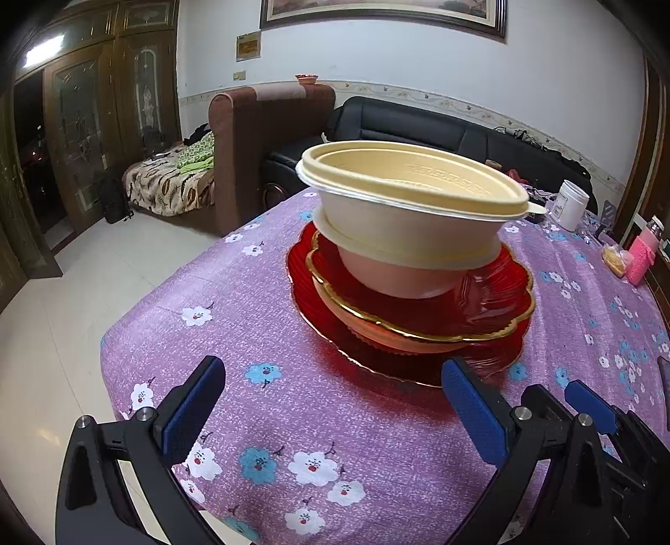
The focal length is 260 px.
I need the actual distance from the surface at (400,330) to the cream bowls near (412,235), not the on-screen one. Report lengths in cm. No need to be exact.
about 4 cm
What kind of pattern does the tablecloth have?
White and blue flowers on purple
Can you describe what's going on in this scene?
A stack of pale bowls and shiny red dishes with gold rims sits on a table covered with a floral purple cloth, with dark gripper fingers reaching in from the bottom. Behind it is a living area with a black sofa, a brown upholstered piece of furniture and a framed picture on the wall. Ornate wooden doors stand to the left over a pale, glossy floor.
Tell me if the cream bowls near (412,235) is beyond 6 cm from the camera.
yep
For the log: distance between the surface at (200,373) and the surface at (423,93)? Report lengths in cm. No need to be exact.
about 192 cm
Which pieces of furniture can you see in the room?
A table, a black sofa, a brown upholstered piece and a seat or bed with a patterned cover
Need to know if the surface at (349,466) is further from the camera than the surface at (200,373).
yep
